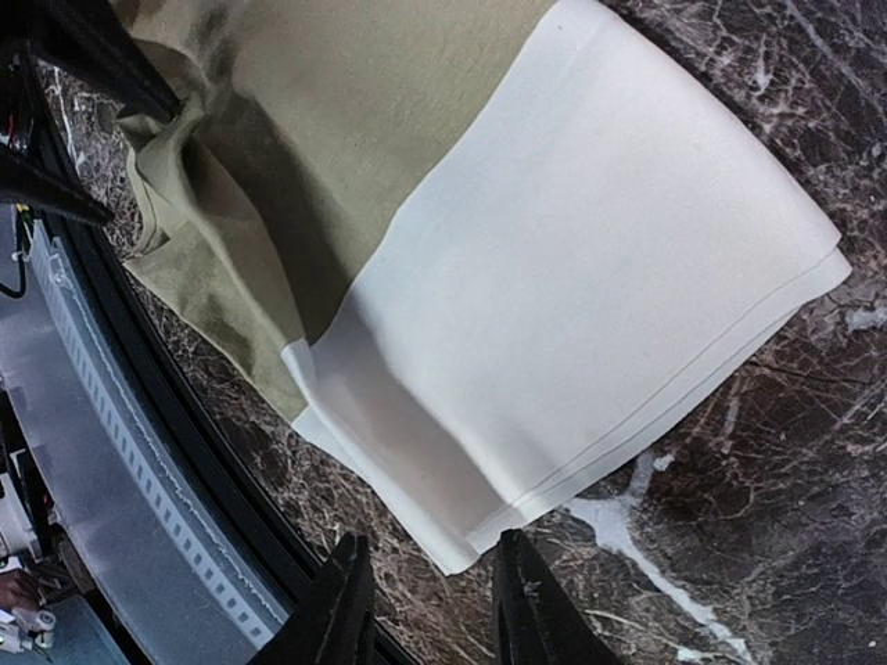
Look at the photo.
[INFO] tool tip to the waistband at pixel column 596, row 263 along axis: 3 cm
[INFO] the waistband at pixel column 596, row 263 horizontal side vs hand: right
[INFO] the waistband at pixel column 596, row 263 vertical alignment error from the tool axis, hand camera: up by 6 cm
